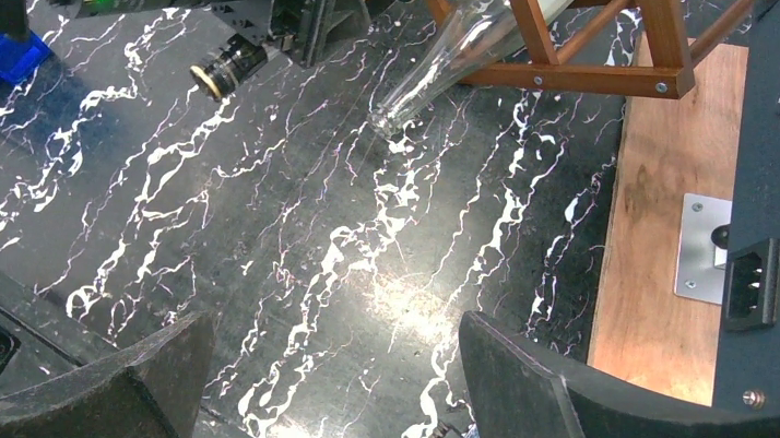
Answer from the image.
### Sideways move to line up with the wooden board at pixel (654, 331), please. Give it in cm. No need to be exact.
Right: 28 centimeters

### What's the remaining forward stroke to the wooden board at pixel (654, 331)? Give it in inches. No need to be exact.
5 inches

